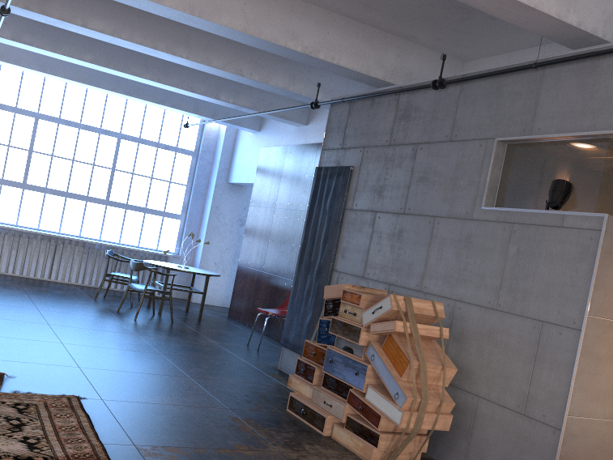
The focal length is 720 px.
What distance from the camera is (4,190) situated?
13.1 m

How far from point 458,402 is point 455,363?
321 mm

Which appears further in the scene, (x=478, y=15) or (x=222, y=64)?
(x=222, y=64)

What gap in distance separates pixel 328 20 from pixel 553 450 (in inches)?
187

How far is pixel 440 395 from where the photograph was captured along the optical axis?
544cm

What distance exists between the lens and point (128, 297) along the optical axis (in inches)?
513

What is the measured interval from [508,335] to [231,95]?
6.88 metres

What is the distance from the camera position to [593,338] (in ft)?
16.1

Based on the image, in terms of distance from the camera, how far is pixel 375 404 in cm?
554

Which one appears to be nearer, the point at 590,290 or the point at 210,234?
the point at 590,290

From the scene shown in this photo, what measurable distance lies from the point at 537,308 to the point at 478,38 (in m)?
3.35

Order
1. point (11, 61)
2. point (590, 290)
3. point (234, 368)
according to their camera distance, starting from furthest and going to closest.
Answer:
1. point (11, 61)
2. point (234, 368)
3. point (590, 290)

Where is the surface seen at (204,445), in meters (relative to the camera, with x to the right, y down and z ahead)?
(-0.73, 1.54, 5.06)

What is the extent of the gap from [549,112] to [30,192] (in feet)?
34.3

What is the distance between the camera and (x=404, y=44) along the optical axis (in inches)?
312

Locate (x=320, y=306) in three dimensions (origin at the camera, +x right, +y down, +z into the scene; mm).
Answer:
(155, 860, 8023)

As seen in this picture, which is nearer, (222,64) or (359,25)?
(359,25)

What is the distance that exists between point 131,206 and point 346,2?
27.0 feet

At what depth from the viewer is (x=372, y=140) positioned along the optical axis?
7752 millimetres

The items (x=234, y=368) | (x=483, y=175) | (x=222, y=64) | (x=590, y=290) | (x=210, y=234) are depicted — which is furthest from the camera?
(x=210, y=234)

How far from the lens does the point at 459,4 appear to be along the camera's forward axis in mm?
6612

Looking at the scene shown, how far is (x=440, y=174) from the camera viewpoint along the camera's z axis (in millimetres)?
6578

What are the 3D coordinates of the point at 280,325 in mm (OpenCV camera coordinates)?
(-403, 1500, 11150)
